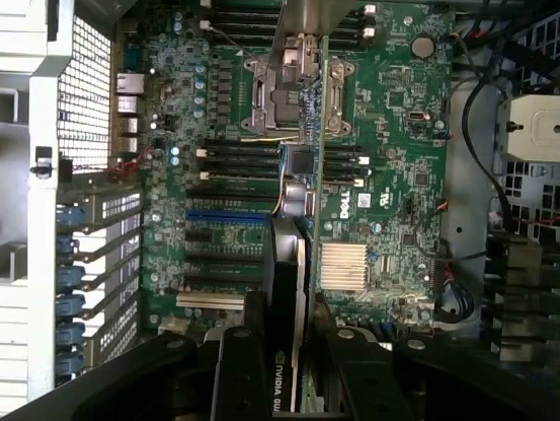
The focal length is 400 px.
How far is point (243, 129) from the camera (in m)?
0.375
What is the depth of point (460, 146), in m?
0.382
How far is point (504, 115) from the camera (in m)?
0.303
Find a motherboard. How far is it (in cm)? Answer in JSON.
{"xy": [340, 154], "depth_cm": 37.3}
